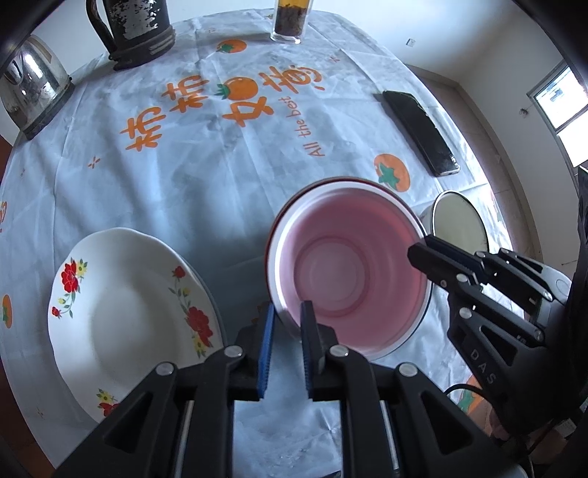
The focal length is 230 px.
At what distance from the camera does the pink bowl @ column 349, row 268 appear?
7.1in

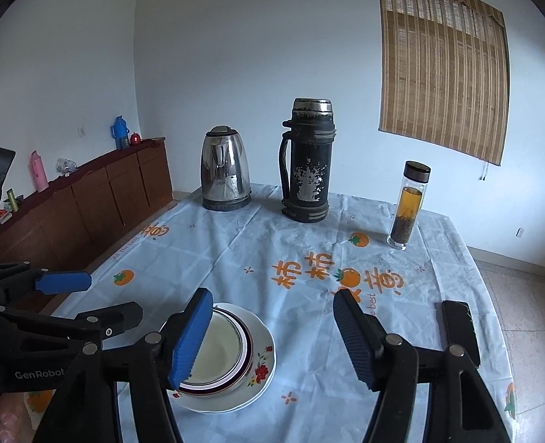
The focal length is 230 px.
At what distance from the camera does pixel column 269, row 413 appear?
9.1in

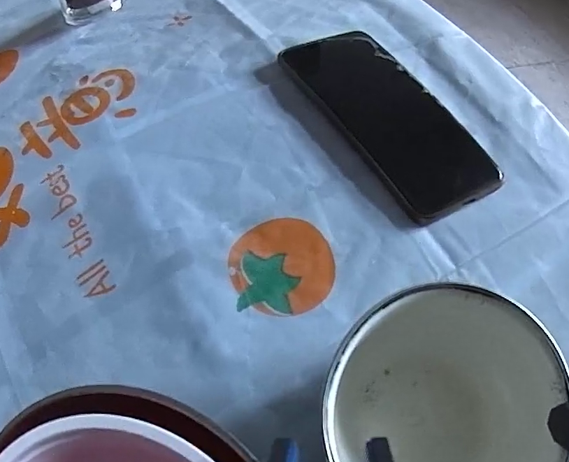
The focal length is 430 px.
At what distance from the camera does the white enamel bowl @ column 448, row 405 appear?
6.7in

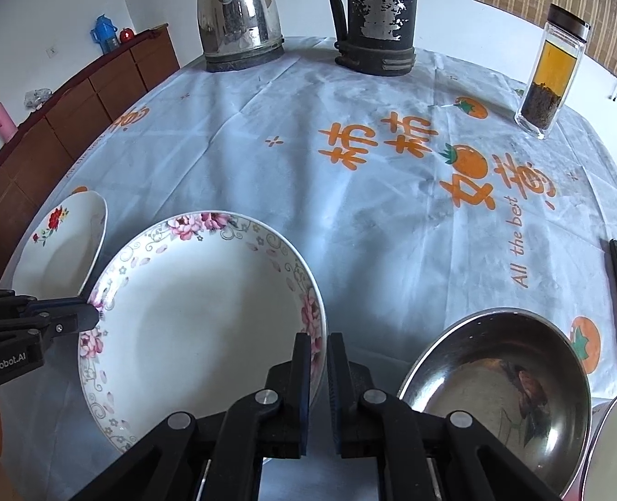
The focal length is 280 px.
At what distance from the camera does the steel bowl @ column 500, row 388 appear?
4.8in

